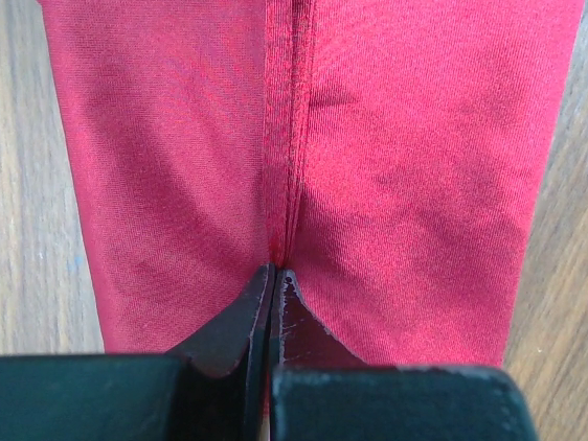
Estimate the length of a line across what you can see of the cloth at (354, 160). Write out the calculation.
Actual size ≈ 15.8 cm
Edge pixels: (70, 160), (544, 160)
Size in pixels = 544 − 70 = 474 px
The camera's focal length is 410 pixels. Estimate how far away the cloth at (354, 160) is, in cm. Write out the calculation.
Depth = focal length × actual size / size in pixels = 410 × 15.8 / 474 = 13.7 cm
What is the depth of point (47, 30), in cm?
12.8
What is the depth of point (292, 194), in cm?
13.6
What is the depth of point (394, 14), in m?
0.12
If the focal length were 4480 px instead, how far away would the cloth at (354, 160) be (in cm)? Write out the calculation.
Depth = focal length × actual size / size in pixels = 4480 × 15.8 / 474 = 149.3 cm
